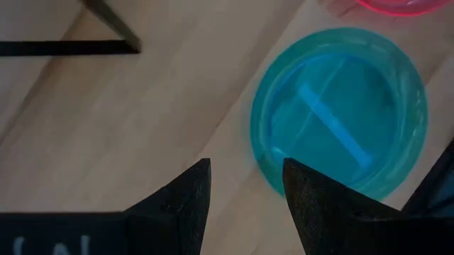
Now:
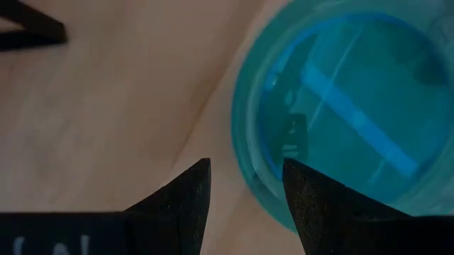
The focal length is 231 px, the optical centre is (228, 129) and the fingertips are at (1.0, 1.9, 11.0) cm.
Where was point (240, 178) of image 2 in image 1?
[252, 158]
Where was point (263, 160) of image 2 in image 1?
[269, 148]
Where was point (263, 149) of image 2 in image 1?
[270, 140]
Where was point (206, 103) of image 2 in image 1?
[231, 105]
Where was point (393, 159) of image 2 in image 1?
[355, 154]
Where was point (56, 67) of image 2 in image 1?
[129, 70]
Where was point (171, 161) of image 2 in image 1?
[200, 144]
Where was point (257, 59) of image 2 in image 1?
[271, 78]
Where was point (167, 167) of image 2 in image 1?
[197, 149]
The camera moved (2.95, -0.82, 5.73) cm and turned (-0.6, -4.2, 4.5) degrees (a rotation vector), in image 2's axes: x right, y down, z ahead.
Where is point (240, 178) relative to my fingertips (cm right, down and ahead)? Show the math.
In image 1: (252, 158)
Lens distortion: small
Corrected for the turn = (252, 158) rotated by (0.6, 4.2, -4.5) degrees = (271, 153)
Disparity in x = 271 - 240 = 31 px
Pixels from centre = 271 - 228 = 43 px
Depth = (focal length · move right - pixels from centre · move ahead) / disparity = (231 · 2.95 - 43 · 5.73) / 31 = (681.45 - 246.39) / 31 = 435.06 / 31 = 14.0 cm
Right of the camera = (x - centre x) · depth / focal length = (240 - 228) · 14.0 / 231 = 0.7 cm
Down from the camera = (y - centre y) · depth / focal length = (178 - 129) · 14.0 / 231 = 3.0 cm
From the fingertips = (right, down, depth) - fingertips = (0.7, 3.0, 14.0) - (1.0, 1.9, 11.0) = (-0.3, 1.1, 3.0) cm
Is that point where the fingertips would close? no
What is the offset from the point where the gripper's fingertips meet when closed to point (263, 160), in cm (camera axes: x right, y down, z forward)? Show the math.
In image 1: (269, 148)
Lens distortion: small
Corrected for the turn = (269, 148) rotated by (0.6, 4.2, -4.5) degrees = (288, 142)
Disparity in x = 288 - 263 = 25 px
Pixels from centre = 288 - 228 = 60 px
Depth = (focal length · move right - pixels from centre · move ahead) / disparity = (231 · 2.95 - 60 · 5.73) / 25 = (681.45 - 343.8) / 25 = 337.65 / 25 = 13.5 cm
Right of the camera = (x - centre x) · depth / focal length = (263 - 228) · 13.5 / 231 = 2.0 cm
Down from the camera = (y - centre y) · depth / focal length = (160 - 129) · 13.5 / 231 = 1.8 cm
From the fingertips = (right, down, depth) - fingertips = (2.0, 1.8, 13.5) - (1.0, 1.9, 11.0) = (1.0, -0.1, 2.5) cm
Is that point where the fingertips would close? no
